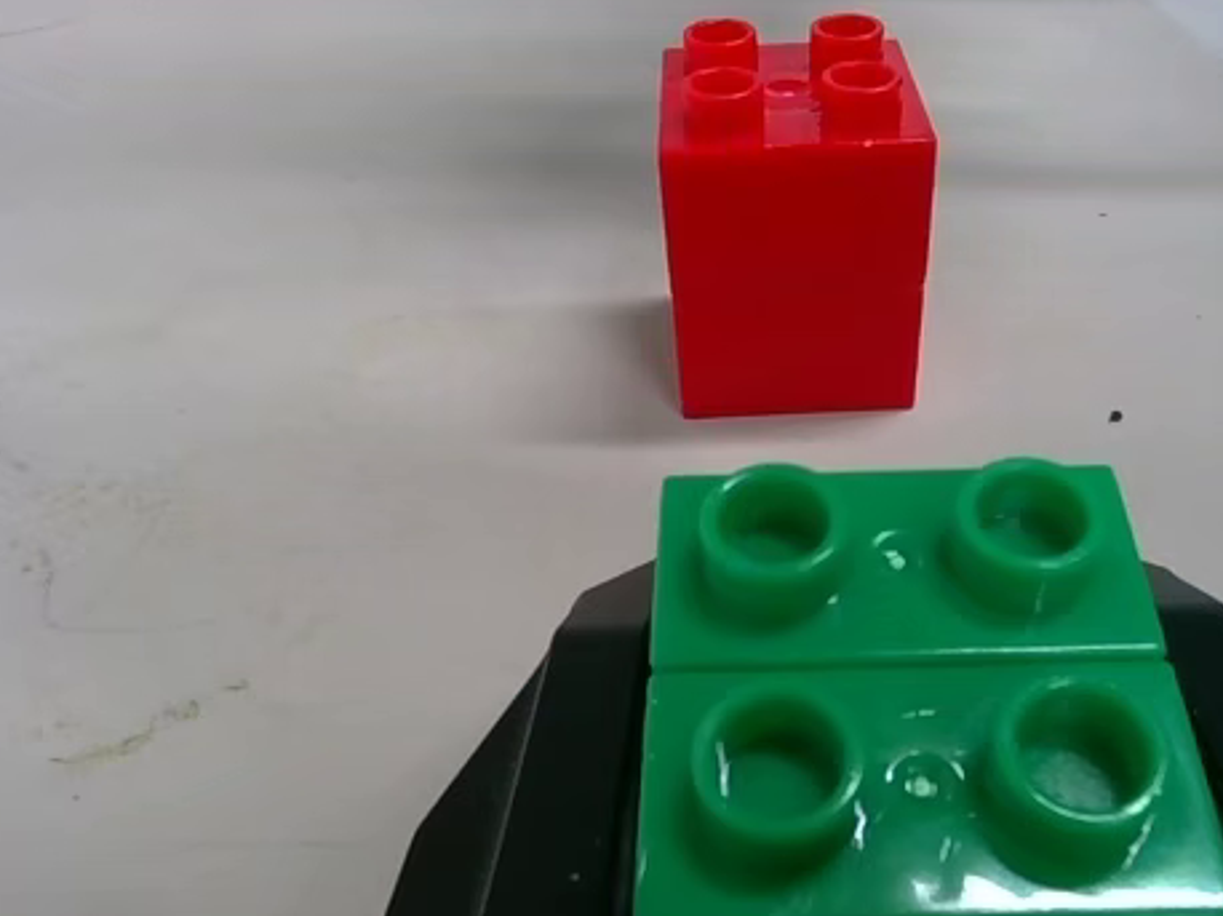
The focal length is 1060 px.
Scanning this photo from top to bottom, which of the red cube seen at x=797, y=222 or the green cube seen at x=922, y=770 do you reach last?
The green cube.

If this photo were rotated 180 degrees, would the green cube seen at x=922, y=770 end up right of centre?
No.

